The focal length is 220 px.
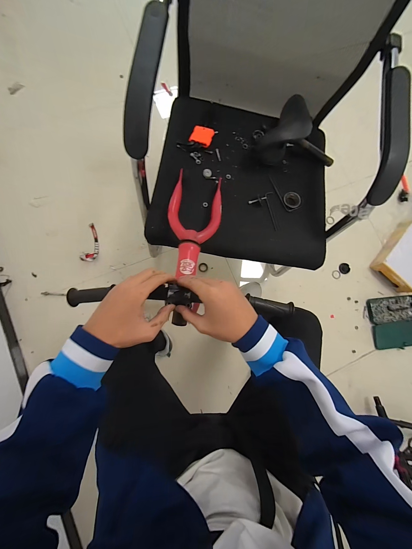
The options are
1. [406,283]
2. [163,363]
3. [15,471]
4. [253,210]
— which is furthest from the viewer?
[406,283]

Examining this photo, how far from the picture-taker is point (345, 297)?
1062 mm

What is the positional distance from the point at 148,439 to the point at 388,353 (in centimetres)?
117.0

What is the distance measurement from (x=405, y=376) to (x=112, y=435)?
130.0cm

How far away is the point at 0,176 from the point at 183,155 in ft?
2.971

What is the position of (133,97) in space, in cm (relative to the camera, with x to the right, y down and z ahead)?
(-12.2, -29.9, 36.9)

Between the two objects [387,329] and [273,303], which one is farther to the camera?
[387,329]

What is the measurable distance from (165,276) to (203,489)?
0.351m

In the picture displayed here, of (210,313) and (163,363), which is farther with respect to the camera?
(163,363)

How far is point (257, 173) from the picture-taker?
599 mm

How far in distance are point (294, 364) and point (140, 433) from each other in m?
0.312

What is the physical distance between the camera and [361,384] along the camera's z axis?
3.262 ft

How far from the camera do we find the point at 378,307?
3.466ft

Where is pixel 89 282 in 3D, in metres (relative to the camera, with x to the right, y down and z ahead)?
(-0.493, 0.034, 0.925)

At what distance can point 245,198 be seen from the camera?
0.580m

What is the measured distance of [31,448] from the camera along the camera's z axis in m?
0.246

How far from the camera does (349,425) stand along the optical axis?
26.0 cm

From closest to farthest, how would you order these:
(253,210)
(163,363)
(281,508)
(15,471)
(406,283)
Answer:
1. (15,471)
2. (281,508)
3. (253,210)
4. (163,363)
5. (406,283)

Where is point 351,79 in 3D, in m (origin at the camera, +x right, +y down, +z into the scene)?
(0.365, -0.491, 0.551)

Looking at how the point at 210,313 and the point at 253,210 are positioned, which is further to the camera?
the point at 253,210

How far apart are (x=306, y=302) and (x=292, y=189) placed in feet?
2.058

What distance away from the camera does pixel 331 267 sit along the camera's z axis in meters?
1.087

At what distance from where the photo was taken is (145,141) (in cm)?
39.7
